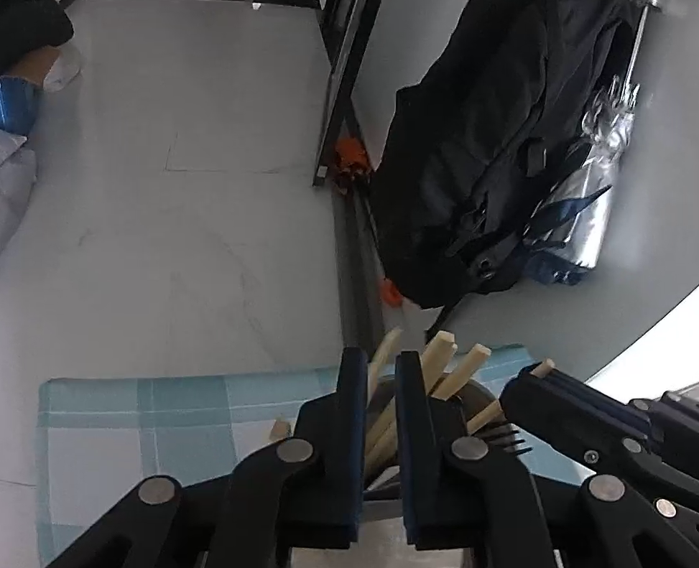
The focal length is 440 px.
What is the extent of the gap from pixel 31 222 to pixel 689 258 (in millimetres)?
1187

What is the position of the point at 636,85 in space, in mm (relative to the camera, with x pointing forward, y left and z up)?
(346, -289, 199)

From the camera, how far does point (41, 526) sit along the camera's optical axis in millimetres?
221

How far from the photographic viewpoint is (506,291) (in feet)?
1.983

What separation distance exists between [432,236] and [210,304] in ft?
1.738

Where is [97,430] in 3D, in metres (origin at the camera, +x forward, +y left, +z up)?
(0.281, 0.189, -0.111)

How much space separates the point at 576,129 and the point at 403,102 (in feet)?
1.010

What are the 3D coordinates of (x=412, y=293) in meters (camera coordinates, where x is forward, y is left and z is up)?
(0.587, -0.084, -0.013)

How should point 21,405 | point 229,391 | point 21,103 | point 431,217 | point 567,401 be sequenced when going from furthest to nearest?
1. point 21,103
2. point 21,405
3. point 431,217
4. point 229,391
5. point 567,401

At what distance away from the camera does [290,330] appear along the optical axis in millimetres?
867

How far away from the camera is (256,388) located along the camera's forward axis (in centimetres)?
34.2

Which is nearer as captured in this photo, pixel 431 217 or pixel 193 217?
pixel 431 217

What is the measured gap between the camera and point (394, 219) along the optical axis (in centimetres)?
56.7

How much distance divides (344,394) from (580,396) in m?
0.090

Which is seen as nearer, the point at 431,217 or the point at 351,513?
the point at 351,513

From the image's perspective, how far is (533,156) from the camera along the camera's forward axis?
399 mm

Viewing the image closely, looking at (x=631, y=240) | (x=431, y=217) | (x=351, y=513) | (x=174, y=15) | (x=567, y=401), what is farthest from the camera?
(x=174, y=15)

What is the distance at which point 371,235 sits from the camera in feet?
3.393

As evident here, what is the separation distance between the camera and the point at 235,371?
78.4 cm

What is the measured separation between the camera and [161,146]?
1.099 m

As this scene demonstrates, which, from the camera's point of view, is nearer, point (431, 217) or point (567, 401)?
point (567, 401)

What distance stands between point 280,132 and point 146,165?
0.415 metres

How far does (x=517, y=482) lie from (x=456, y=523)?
0.043ft
